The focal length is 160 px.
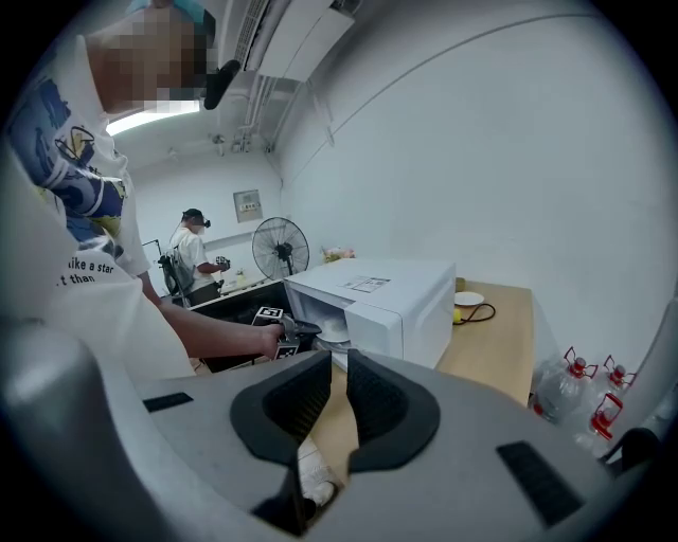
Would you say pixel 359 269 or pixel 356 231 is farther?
pixel 356 231

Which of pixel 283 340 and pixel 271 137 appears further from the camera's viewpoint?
pixel 271 137

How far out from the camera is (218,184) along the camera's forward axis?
1957 millimetres

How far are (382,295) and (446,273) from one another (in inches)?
6.15

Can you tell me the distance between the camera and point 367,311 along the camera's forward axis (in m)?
0.208

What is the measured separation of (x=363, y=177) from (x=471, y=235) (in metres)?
0.882

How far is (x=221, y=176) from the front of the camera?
1.963 metres

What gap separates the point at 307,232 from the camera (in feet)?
7.061

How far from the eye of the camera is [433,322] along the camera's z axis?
9.81 inches

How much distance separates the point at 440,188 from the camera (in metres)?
0.760

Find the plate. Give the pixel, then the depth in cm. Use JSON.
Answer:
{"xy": [331, 332], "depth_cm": 47.3}

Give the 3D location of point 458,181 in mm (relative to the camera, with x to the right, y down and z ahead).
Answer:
(628, -468, 668)

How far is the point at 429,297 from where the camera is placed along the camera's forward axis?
233mm

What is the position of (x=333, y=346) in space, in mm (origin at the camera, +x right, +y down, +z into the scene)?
(-17, 216, 426)

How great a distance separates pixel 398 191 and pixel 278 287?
3.149 ft

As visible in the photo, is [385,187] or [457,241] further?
[385,187]

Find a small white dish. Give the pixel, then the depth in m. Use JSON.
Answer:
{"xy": [466, 299], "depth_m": 0.554}

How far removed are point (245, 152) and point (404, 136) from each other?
8.537 feet

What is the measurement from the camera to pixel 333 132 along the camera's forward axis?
4.083 feet

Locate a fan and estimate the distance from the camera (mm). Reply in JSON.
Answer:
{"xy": [279, 251], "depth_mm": 1638}
